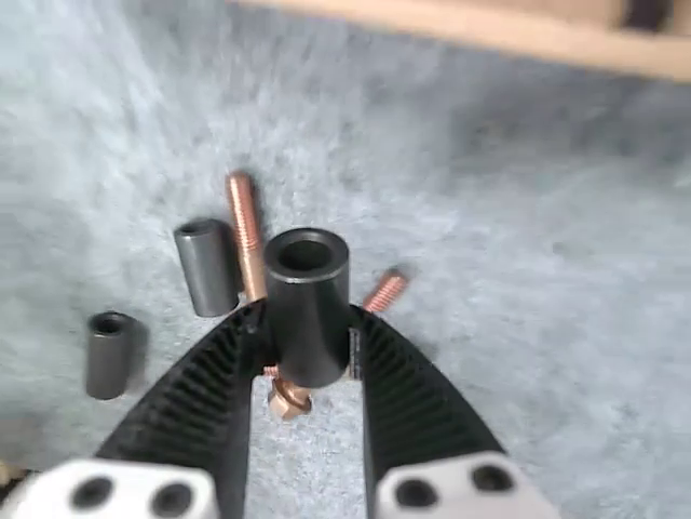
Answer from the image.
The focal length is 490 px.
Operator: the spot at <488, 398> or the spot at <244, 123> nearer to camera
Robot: the spot at <244, 123>
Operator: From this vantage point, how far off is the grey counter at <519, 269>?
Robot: Roughly 18.5 cm from the viewpoint.
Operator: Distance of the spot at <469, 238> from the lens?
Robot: 18.1 cm.
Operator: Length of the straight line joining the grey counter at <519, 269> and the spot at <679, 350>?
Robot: Straight line: 7.8 cm.
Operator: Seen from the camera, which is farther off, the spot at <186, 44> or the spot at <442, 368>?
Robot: That's the spot at <442, 368>.
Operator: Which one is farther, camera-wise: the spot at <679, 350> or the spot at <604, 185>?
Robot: It would be the spot at <679, 350>.
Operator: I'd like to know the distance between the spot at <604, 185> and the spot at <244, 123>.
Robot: About 12.5 cm.
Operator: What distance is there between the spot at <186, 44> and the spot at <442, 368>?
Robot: About 15.6 cm.
